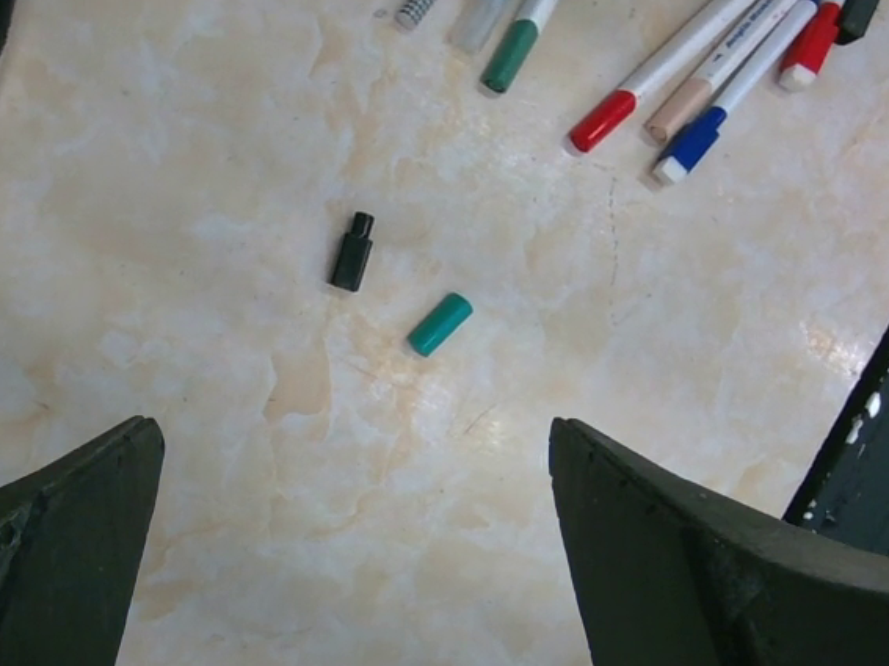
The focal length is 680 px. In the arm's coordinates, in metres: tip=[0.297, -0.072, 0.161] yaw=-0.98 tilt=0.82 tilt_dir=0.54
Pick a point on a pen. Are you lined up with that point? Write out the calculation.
Pen: pixel (714, 19)
Where the gripper would land if it went straight down: (334, 377)
Gap right in the image: about 0.173 m
Gap up in the image: about 0.162 m
Image right, in the arm's axes = (cos(yaw), sin(yaw)) = (cos(-0.98), sin(-0.98)) = (0.557, -0.830)
Image up, in the arm's axes = (-sin(yaw), cos(yaw)) = (0.830, 0.557)
Move = gap right * image right + gap up * image up = 0.173 * (0.557, -0.830) + 0.162 * (0.830, 0.557) = (0.231, -0.053) m
New position = tip + move = (0.297, -0.072) + (0.231, -0.053) = (0.528, -0.125) m
Distance to move = sqrt(0.231^2 + (-0.053)^2) = 0.237 m
Lined up (within 0.02 m)? 0.237 >= 0.02, so no
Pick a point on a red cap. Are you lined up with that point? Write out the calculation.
Red cap: pixel (616, 108)
Where the gripper would land if it went straight down: (334, 377)
Gap right in the image: about 0.126 m
Gap up in the image: about 0.120 m
Image right, in the arm's axes = (cos(yaw), sin(yaw)) = (cos(-0.98), sin(-0.98)) = (0.557, -0.830)
Image up, in the arm's axes = (-sin(yaw), cos(yaw)) = (0.830, 0.557)
Move = gap right * image right + gap up * image up = 0.126 * (0.557, -0.830) + 0.120 * (0.830, 0.557) = (0.170, -0.038) m
New position = tip + move = (0.297, -0.072) + (0.170, -0.038) = (0.467, -0.110) m
Distance to move = sqrt(0.170^2 + (-0.038)^2) = 0.174 m
Lined up (within 0.02 m)? 0.174 >= 0.02, so no
